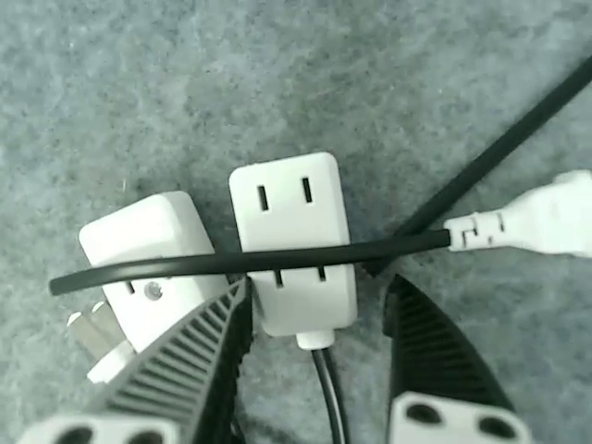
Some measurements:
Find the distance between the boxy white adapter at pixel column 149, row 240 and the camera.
105 millimeters
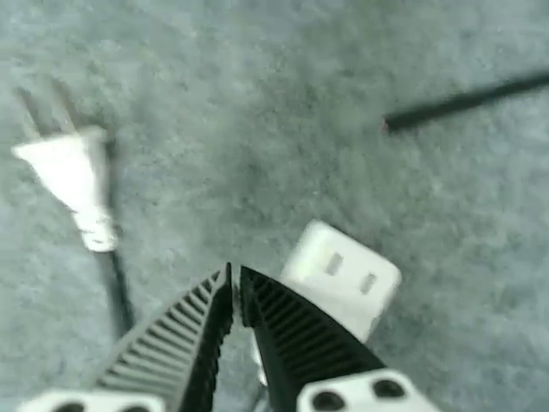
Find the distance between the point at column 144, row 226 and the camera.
124 millimeters
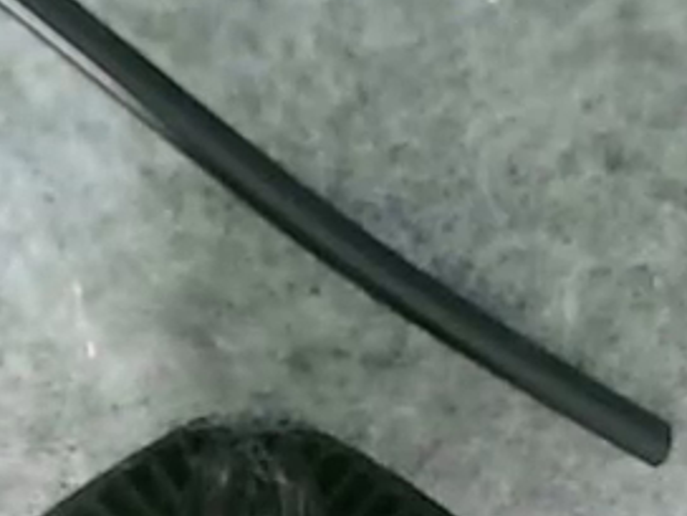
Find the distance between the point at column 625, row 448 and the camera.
147 millimeters
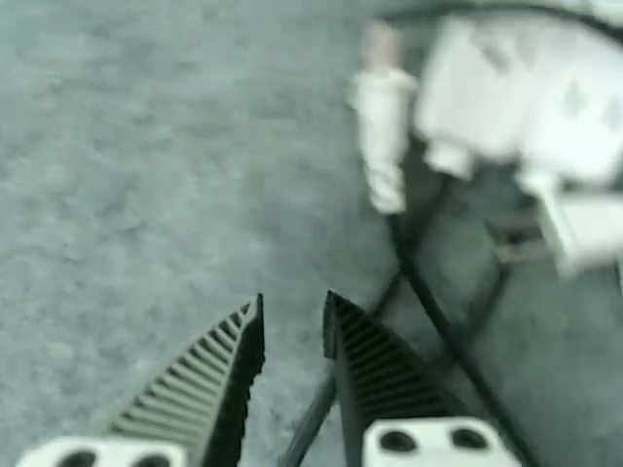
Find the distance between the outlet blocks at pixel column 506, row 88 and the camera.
106 millimeters
